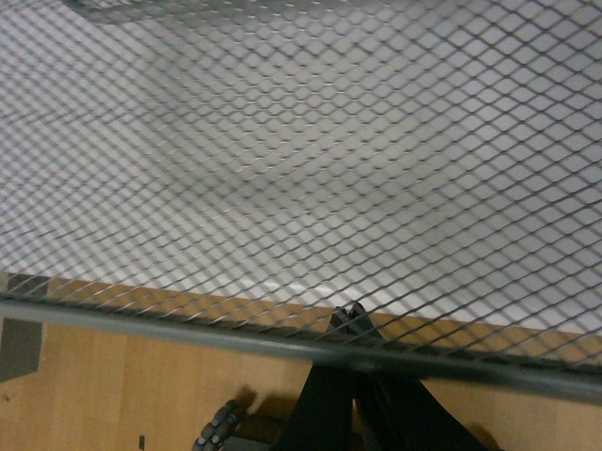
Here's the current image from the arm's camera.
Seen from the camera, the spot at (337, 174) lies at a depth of 156mm.
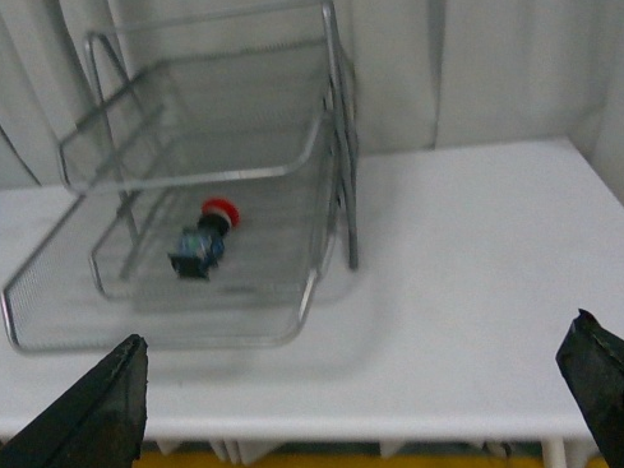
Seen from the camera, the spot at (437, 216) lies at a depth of 620mm.
